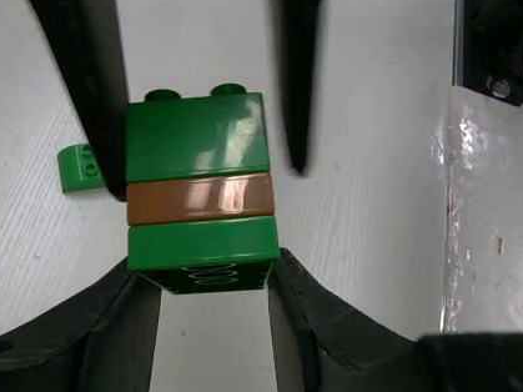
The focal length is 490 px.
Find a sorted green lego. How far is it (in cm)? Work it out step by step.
Location: (80, 174)
Edges: (77, 145), (83, 188)
Size in pixels = √((83 − 77)² + (188 − 145)²) = 43 px
Physical size ≈ 3.4 cm
Distance from the camera = focal length × physical size / size in pixels = 490 × 3.4 / 43 = 38.7 cm
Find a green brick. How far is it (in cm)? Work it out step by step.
Location: (205, 136)
Edges: (126, 141), (265, 129)
Size in pixels = √((265 − 126)² + (141 − 129)²) = 140 px
Physical size ≈ 3.1 cm
Distance from the camera = focal length × physical size / size in pixels = 490 × 3.1 / 140 = 10.8 cm
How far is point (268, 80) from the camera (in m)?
0.47
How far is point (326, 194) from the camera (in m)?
0.44
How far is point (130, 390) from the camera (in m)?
0.10
